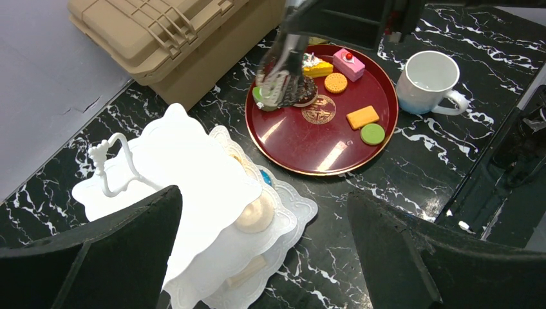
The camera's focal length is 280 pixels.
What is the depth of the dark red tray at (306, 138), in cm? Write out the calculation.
Physical size: about 29.6 cm
Opposite edges: (256, 144), (394, 92)
Size in pixels = sqrt((394 - 256)^2 + (144 - 92)^2) = 147 px
Depth = focal length * physical size / size in pixels = 280 * 29.6 / 147 = 56.4 cm
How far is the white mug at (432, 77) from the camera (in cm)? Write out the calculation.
Physical size: about 10.9 cm
Opposite edges: (432, 111), (433, 50)
Size in pixels = sqrt((433 - 432)^2 + (111 - 50)^2) = 61 px
Depth = focal length * physical size / size in pixels = 280 * 10.9 / 61 = 50.0 cm
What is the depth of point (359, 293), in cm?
45.2
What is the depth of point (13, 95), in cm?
53.7
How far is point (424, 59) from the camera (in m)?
0.50
